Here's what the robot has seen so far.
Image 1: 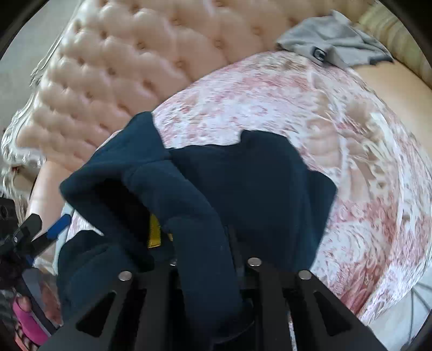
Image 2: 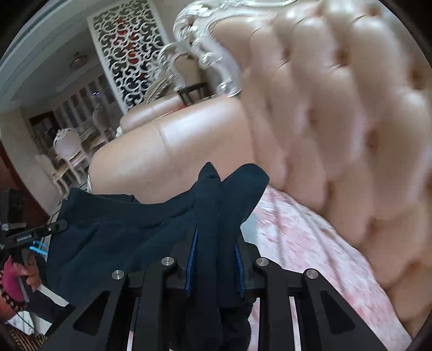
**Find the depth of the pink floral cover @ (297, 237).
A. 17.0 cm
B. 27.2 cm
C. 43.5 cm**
B

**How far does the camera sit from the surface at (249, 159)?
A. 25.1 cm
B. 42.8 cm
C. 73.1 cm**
B

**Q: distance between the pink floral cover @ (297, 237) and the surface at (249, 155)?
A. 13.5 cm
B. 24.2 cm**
B

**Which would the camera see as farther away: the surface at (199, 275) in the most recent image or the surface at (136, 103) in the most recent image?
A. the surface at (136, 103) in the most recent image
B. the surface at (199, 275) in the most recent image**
A

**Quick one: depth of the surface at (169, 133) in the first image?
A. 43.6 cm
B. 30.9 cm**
B

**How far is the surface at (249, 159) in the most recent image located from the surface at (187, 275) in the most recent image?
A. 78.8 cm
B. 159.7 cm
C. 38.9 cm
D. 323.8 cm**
C

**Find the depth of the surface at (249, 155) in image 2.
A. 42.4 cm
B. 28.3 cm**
A

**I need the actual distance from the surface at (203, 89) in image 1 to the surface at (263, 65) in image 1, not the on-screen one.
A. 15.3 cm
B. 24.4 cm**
A

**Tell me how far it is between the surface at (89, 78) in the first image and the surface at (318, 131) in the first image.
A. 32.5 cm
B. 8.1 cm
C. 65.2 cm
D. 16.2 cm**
C

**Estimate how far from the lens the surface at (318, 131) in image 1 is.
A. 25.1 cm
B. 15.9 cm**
B

